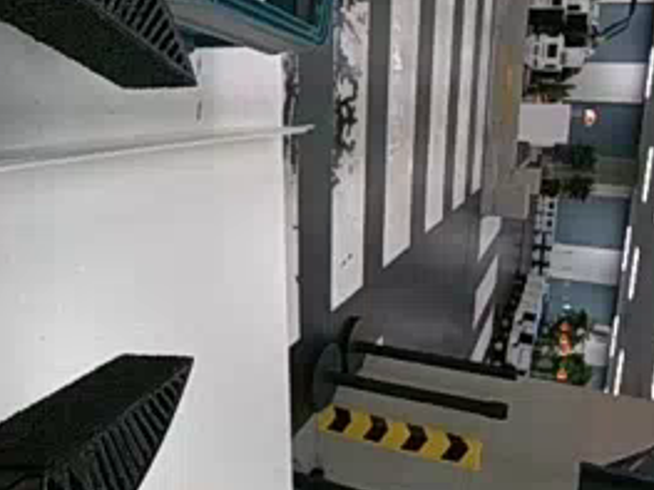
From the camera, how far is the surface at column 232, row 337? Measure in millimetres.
562 mm
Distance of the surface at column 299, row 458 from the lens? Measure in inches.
99.9 in
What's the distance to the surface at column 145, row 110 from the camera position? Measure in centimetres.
42.3 cm
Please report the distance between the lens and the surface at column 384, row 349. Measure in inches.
114.1 in
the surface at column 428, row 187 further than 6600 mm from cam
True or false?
false
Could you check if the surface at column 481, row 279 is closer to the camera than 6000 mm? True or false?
false
